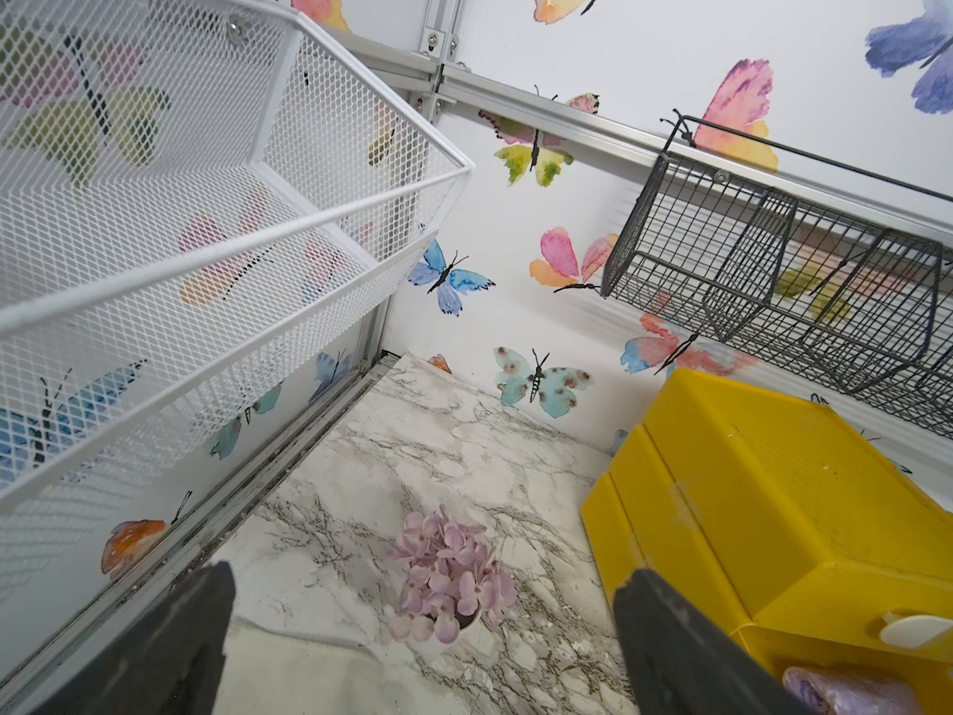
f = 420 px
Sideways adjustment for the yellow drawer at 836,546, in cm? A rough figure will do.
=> Right by 27 cm
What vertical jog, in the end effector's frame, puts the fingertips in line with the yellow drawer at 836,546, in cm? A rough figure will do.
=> Down by 14 cm
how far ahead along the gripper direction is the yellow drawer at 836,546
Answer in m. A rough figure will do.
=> 0.12 m
